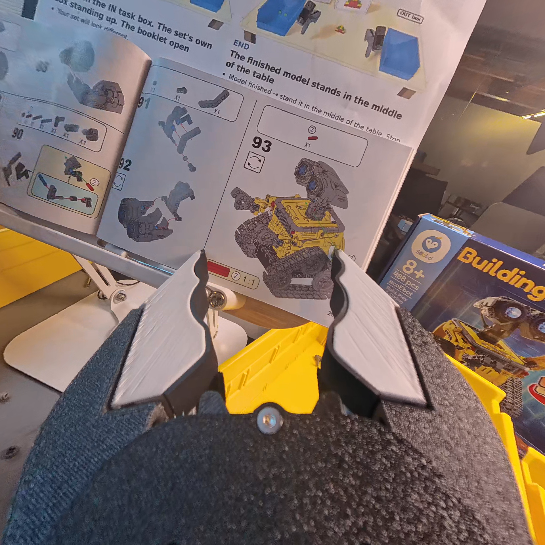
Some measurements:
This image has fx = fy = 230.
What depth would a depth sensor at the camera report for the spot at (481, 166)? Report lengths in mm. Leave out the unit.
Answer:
2963
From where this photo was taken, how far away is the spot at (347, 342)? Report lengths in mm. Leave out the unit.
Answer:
75
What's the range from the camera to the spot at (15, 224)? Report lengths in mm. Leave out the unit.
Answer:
155
